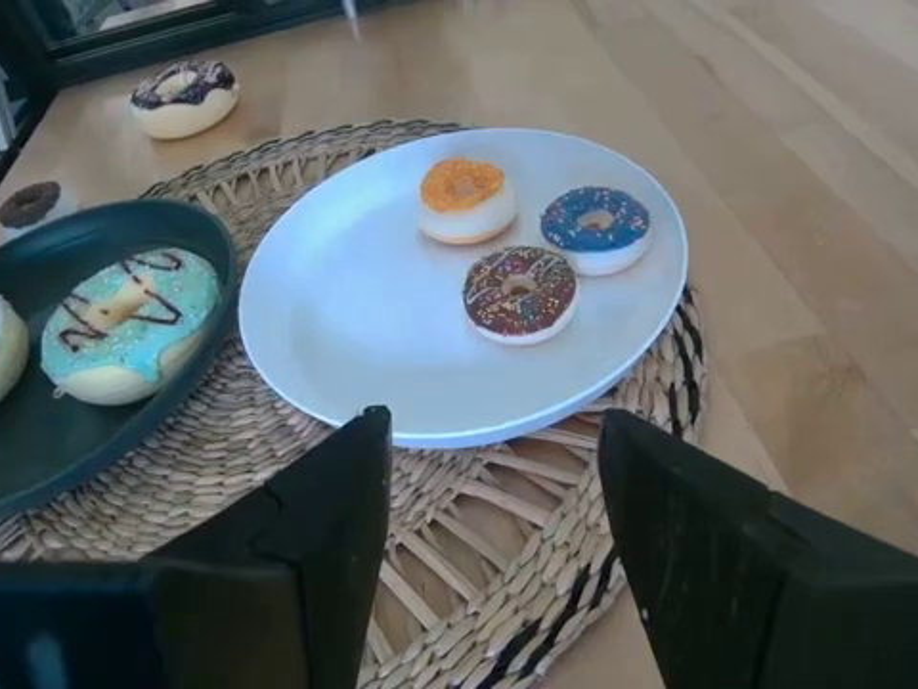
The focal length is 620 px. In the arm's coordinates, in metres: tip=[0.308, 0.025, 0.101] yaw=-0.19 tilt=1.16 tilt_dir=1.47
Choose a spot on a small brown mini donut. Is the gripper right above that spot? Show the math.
Small brown mini donut: pixel (29, 201)
Spot straight below the gripper: (556, 656)
Offset right in the image ≈ -0.305 m
Offset up in the image ≈ 0.291 m
Image right, in the arm's axes = (cos(yaw), sin(yaw)) = (cos(-0.19), sin(-0.19)) = (0.982, -0.189)
Image up, in the arm's axes = (-sin(yaw), cos(yaw)) = (0.189, 0.982)
Move = offset right × image right + offset up × image up = -0.305 × (0.982, -0.189) + 0.291 × (0.189, 0.982) = (-0.245, 0.343) m
Goal = tip + move = (0.308, 0.025) + (-0.245, 0.343) = (0.063, 0.368) m
Length of the move = √((-0.245)² + 0.343²) = 0.422 m
Lined up (within 0.02 m)? 0.422 ≥ 0.02, so no
